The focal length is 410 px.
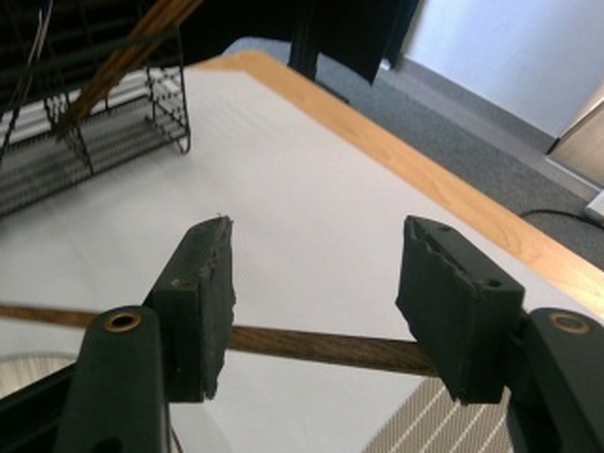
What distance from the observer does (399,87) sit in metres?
1.855

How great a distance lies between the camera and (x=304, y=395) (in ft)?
0.880

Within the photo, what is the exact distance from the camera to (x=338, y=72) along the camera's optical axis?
1881 millimetres

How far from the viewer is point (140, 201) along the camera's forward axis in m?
0.359

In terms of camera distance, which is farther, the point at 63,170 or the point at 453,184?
the point at 453,184

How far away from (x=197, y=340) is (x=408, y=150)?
0.458 m

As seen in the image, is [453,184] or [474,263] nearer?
[474,263]

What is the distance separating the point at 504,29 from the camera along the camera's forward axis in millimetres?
1529

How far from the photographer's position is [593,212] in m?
1.400

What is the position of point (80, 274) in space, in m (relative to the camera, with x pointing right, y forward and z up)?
(-0.169, 0.303, -0.037)

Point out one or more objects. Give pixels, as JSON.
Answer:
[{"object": "stick", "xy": [308, 344]}]

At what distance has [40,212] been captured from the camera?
335 millimetres

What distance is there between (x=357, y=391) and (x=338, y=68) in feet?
6.024

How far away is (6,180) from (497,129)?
5.715 feet

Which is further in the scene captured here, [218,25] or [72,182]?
[218,25]

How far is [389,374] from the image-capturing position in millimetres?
286

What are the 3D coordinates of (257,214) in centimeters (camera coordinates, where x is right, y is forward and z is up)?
(-4.0, 36.8, 1.1)

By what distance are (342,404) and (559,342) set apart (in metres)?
0.228
